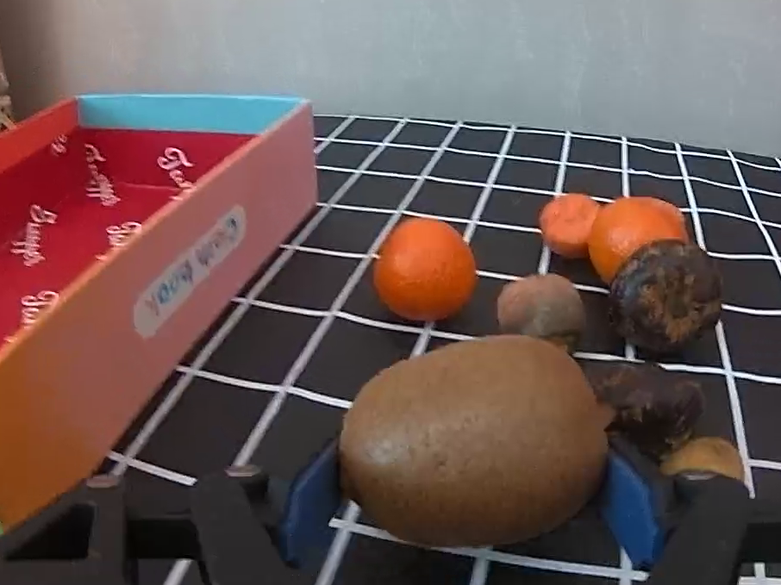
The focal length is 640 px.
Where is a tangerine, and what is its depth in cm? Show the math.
Pixel: (426, 268)
Edge pixels: (410, 319), (443, 221)
Size in pixels = sqrt((443 - 410)^2 + (319 - 221)^2) = 103 px
Physical size ≈ 3.9 cm
Distance from the camera = focal length * physical size / size in pixels = 640 * 3.9 / 103 = 24.2 cm
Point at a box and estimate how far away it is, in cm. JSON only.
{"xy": [66, 256], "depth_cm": 27.8}
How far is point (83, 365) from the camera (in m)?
0.165
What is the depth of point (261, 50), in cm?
49.5
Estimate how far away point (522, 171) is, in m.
0.382
